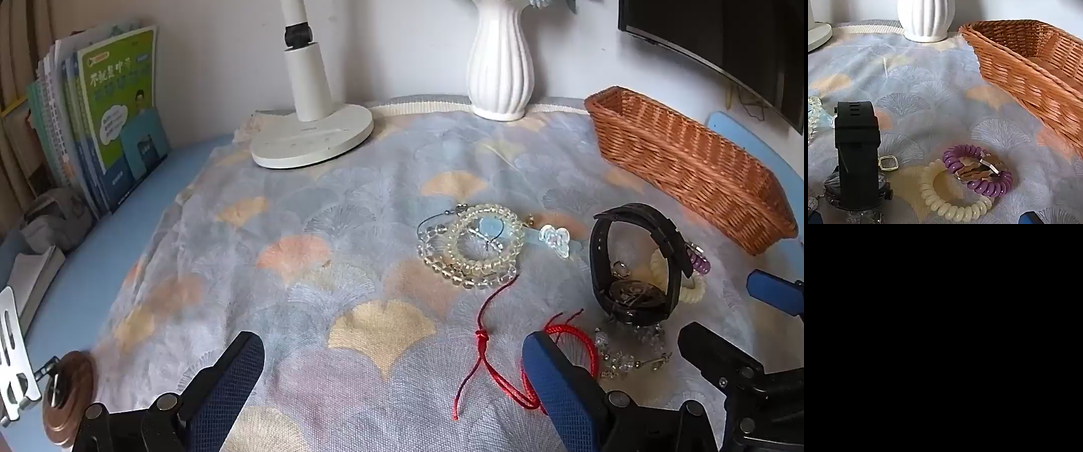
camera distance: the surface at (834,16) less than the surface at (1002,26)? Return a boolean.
false
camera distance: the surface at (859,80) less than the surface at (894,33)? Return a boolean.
true
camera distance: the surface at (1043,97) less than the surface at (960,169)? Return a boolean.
false
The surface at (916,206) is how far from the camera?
approx. 0.154 meters
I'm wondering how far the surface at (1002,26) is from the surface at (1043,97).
approx. 0.139 meters
